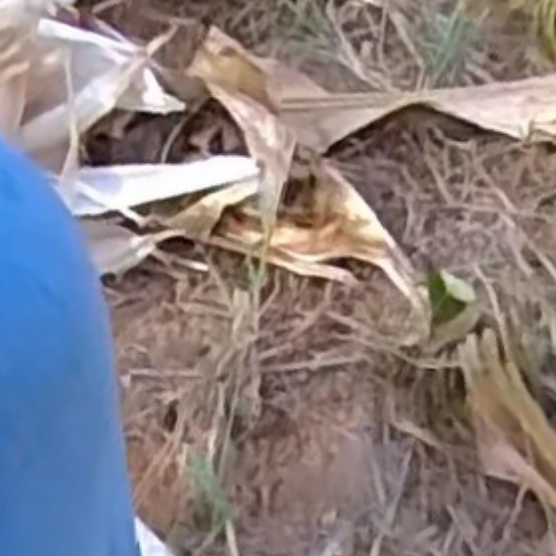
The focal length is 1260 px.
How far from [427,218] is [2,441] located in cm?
65.4

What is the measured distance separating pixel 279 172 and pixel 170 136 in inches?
5.27

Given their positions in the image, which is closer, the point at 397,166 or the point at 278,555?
the point at 278,555

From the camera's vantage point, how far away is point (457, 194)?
94.5 cm

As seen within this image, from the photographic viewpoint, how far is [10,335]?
294mm

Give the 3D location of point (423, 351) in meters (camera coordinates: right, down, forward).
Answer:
(0.091, 0.046, 0.785)

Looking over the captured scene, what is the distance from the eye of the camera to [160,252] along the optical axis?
2.940 ft

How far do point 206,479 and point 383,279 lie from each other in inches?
8.48

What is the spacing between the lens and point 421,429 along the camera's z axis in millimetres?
809

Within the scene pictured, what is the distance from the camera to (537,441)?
29.55 inches

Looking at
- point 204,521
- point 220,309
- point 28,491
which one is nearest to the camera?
point 28,491

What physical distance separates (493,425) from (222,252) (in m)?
0.26

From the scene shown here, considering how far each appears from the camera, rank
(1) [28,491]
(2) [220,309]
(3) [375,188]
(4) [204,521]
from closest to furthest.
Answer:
(1) [28,491] → (4) [204,521] → (2) [220,309] → (3) [375,188]

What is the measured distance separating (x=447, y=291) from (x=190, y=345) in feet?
0.64

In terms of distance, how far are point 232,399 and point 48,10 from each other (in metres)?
0.29

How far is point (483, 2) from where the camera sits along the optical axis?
1088 mm

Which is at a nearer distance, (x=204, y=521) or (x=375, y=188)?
(x=204, y=521)

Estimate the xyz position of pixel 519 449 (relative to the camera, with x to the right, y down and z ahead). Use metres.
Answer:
(0.145, 0.102, 0.743)

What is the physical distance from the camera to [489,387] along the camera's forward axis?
71.3 cm

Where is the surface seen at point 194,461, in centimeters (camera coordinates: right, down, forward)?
(-5.1, 11.2, 76.6)

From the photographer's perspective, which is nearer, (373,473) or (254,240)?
(373,473)

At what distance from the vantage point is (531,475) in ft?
2.45

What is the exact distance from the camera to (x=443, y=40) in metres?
1.05
